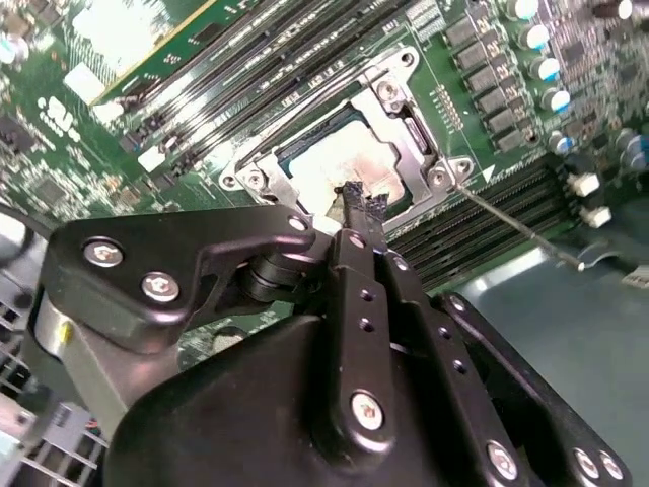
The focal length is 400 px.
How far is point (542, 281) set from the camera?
7.83 inches

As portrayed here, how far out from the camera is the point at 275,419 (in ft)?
0.20

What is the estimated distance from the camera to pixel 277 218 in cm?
11.1

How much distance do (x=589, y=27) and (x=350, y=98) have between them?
98 millimetres

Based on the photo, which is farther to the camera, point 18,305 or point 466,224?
point 18,305

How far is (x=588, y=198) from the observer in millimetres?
177

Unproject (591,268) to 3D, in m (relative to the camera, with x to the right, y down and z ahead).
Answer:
(0.127, 0.013, 0.188)

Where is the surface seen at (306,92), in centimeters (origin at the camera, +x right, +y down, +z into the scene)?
(-0.7, -6.2, 16.7)

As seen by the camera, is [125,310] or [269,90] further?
[269,90]

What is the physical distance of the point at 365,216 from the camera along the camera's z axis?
14.6 centimetres

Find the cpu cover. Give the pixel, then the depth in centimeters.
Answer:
(406, 127), 17.0 centimeters

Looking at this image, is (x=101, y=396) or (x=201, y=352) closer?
(x=101, y=396)

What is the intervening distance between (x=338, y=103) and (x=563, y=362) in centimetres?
14.2

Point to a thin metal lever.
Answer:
(516, 227)

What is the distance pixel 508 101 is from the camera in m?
0.17

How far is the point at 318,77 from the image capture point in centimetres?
16.4

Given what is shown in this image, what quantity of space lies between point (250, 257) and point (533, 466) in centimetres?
7.9

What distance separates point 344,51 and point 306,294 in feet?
0.33

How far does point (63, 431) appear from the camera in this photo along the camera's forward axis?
8.78 inches
